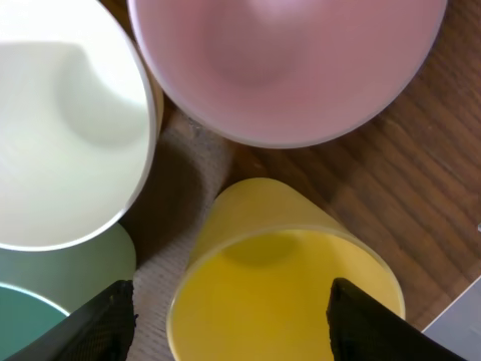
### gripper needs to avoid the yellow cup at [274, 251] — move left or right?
Left.

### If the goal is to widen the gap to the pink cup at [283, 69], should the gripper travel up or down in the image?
Down.

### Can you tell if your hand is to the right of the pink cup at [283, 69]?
No.

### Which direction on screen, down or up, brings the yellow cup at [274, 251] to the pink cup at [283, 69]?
Up.

